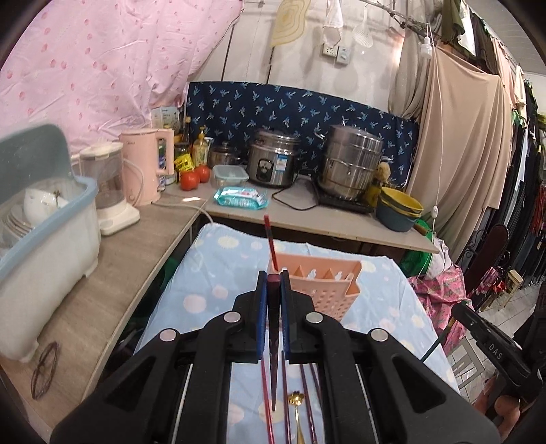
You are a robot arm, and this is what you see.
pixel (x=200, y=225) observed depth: 69.5 cm.
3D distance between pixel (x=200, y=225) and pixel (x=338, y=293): 51.9 cm.
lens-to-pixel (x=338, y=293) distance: 34.3 cm.
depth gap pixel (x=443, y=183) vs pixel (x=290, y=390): 75.6 cm.
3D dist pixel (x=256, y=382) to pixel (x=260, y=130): 95.2 cm.
